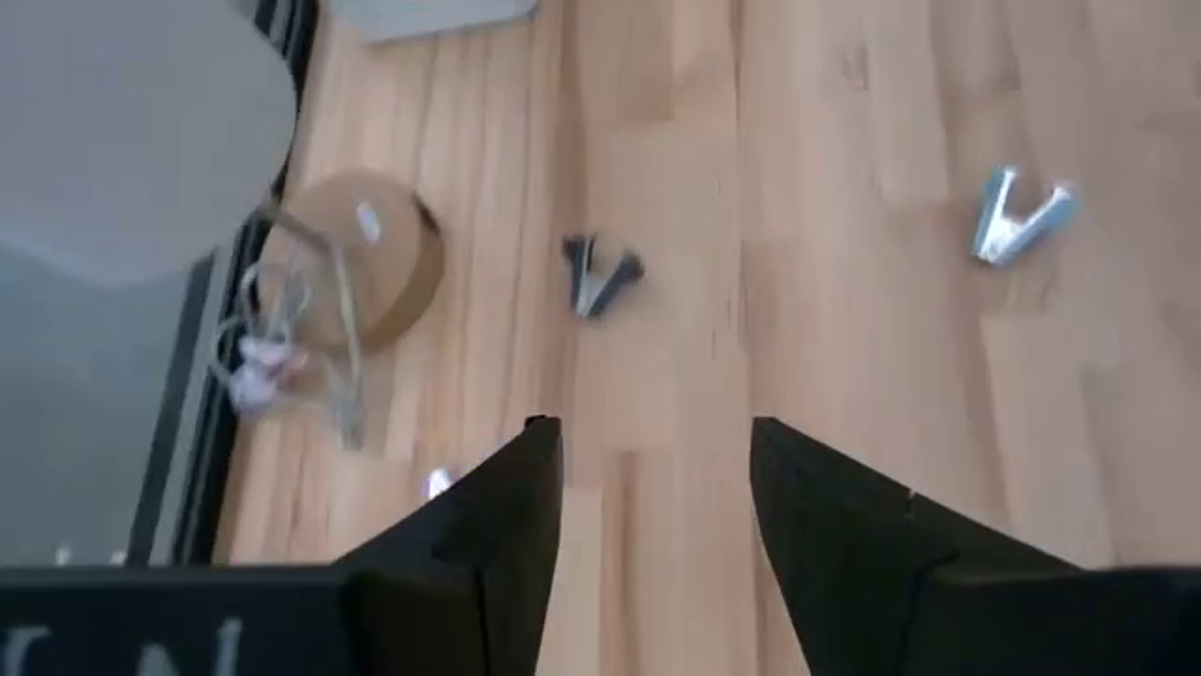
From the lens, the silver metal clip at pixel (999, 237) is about 36.3 cm away.
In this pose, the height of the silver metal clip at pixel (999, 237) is 2.5 cm.
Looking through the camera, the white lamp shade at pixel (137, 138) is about 25.1 cm away.
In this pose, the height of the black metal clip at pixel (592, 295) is 2.8 cm.
